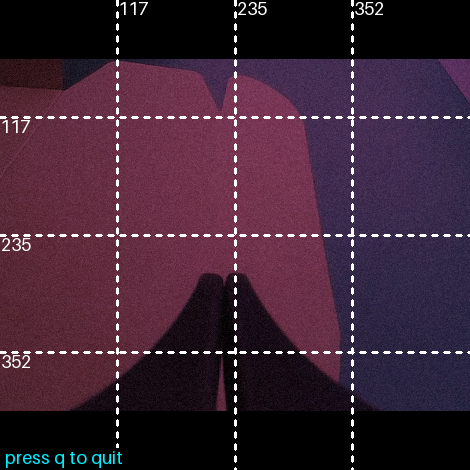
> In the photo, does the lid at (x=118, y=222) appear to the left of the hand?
yes
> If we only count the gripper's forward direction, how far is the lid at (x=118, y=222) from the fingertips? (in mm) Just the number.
206
